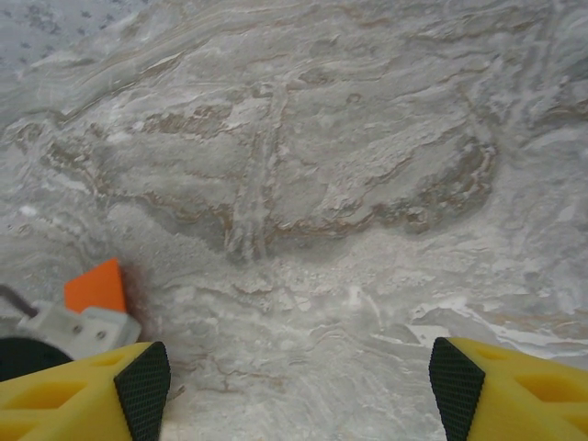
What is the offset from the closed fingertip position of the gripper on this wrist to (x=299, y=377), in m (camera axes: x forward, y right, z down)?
(0.213, 0.002, 0.099)

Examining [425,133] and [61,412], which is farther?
[425,133]

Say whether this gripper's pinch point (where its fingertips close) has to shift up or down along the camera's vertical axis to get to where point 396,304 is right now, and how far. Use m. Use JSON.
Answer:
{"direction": "down", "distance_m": 0.034}

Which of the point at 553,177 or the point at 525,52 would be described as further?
the point at 525,52

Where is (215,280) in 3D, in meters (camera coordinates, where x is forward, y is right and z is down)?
(0.356, -0.079, 0.059)

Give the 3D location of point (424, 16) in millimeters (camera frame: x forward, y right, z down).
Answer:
(363, 133, -210)

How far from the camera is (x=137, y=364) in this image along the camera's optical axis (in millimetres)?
78

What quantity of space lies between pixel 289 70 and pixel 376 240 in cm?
21.5

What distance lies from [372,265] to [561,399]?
246 millimetres

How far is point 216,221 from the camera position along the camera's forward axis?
14.71 inches

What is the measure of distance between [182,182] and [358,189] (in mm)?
197

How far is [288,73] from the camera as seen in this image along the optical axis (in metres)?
0.396

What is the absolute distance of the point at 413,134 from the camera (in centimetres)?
33.3

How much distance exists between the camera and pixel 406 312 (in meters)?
0.294

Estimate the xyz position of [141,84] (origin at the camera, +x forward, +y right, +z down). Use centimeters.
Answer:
(46.4, -20.0, -17.7)

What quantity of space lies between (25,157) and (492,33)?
0.594 metres

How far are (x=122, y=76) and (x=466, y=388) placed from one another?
21.14 inches

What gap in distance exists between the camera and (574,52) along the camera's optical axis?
0.308 m

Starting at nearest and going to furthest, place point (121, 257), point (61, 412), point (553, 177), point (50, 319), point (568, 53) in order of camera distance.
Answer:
point (61, 412) → point (50, 319) → point (553, 177) → point (568, 53) → point (121, 257)

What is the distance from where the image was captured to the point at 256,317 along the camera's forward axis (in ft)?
1.091

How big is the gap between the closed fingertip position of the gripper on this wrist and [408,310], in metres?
0.224

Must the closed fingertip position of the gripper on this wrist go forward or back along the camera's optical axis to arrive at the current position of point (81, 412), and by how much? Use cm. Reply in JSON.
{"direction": "back", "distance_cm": 3.4}

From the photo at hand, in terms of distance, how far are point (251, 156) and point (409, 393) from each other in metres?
0.266

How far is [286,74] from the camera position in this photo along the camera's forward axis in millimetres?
397

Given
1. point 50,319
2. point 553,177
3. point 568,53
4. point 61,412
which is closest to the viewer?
point 61,412

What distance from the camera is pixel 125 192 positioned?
1.386 feet
